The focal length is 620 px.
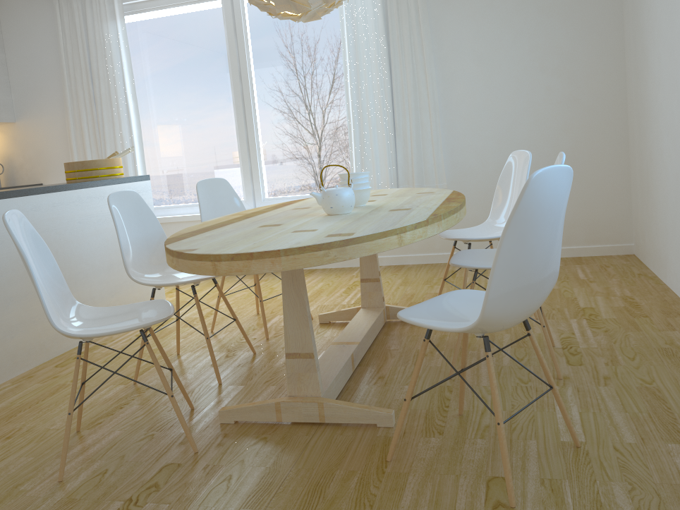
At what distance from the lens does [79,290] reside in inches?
148

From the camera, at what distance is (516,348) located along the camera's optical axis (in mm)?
2941

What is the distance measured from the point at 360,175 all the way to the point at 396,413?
42.3 inches

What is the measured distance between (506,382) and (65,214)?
2639 millimetres

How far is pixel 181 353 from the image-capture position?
11.1ft

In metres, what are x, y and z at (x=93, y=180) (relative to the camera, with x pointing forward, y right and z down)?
(4.18, -1.65, -0.50)

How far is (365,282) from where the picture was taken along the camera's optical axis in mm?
3531

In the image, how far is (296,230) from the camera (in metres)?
2.23

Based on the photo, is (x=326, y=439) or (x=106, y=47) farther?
(x=106, y=47)

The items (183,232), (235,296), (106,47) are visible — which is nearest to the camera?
(183,232)

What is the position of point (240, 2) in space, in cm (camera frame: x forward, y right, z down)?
(522, -85, -215)

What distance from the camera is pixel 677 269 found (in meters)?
3.49

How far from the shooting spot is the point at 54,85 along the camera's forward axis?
5743 mm

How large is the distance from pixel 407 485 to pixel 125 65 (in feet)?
15.7

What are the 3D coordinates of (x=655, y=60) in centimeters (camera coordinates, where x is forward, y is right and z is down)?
(360, 186, -115)

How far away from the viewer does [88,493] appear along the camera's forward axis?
6.63ft

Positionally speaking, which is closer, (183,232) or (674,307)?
(183,232)

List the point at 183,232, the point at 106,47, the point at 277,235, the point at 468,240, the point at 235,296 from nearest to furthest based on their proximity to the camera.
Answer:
the point at 277,235, the point at 183,232, the point at 468,240, the point at 235,296, the point at 106,47

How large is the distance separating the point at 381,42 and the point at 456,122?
864mm

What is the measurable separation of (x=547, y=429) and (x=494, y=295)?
735mm

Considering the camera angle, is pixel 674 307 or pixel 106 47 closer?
pixel 674 307

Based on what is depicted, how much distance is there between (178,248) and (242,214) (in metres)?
1.03

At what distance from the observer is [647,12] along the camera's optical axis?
3.70 m
